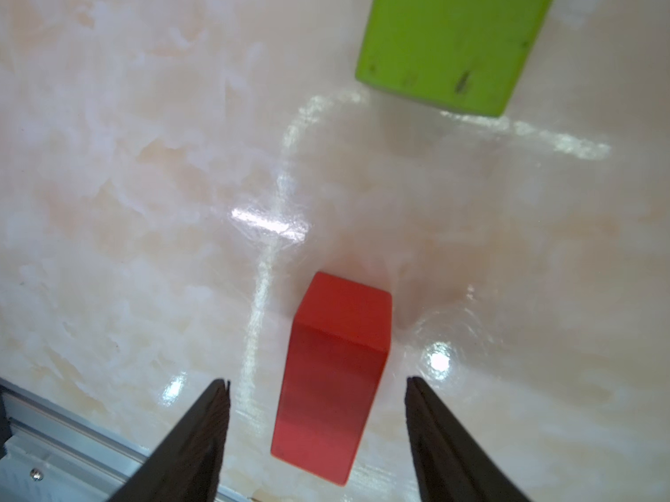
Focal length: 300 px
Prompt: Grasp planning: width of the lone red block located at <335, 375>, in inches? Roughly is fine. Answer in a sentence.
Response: From the image, the width of the lone red block located at <335, 375> is estimated at 1 in.

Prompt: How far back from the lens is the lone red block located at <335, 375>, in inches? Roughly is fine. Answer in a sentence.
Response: The estimated depth of the lone red block located at <335, 375> from the camera is 4 in.

